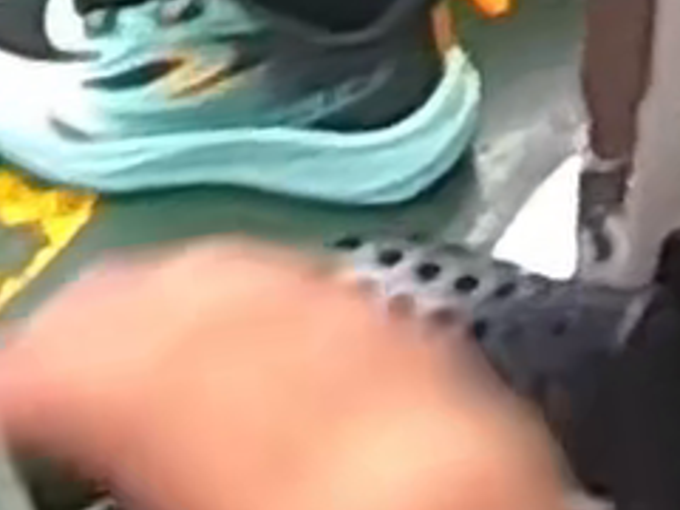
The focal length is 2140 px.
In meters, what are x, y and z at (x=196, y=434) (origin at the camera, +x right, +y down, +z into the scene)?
(-0.022, 0.027, 0.325)

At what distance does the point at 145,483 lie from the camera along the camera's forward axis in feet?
1.071

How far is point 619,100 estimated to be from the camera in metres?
0.567

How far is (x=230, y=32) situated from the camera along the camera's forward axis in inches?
30.98

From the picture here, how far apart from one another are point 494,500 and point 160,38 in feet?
1.566

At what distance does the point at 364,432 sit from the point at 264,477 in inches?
0.78

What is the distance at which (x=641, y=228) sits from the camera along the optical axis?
1.938 ft

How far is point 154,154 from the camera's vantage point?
2.685ft

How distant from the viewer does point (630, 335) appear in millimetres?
547

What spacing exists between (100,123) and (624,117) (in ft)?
0.982

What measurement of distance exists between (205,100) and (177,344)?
1.545 ft

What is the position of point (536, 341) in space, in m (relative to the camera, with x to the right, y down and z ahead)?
(0.051, 0.022, 0.559)

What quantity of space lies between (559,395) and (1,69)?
1.138 feet

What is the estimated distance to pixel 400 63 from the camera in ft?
2.626

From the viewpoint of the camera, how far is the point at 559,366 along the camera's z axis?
55.7 centimetres

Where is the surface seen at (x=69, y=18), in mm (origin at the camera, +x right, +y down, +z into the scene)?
(-106, -93, 832)

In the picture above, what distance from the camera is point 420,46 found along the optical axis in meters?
0.801

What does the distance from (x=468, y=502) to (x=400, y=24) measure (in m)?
0.469
